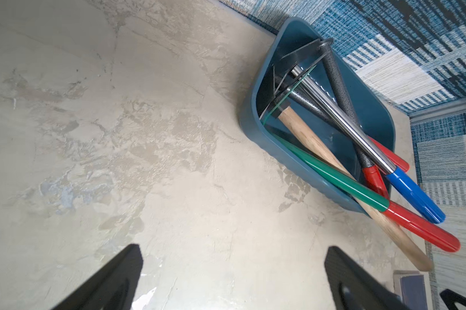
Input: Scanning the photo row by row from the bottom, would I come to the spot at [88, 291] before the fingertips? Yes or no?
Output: Yes
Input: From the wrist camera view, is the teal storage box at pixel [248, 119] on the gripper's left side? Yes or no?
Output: No
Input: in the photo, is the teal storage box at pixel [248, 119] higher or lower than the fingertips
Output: Higher
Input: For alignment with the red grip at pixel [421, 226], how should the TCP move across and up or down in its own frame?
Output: Right: 28.7 cm / down: 14.8 cm
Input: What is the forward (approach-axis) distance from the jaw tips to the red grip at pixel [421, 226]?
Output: Roughly 14.8 cm
